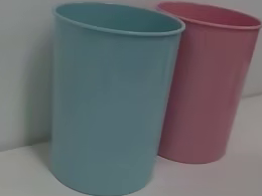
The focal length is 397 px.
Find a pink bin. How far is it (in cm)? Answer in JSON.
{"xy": [206, 88], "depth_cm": 55.8}
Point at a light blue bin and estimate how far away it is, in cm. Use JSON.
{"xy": [110, 103], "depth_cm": 44.8}
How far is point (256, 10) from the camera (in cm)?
78.3
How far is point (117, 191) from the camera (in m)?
0.501
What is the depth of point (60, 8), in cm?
49.7
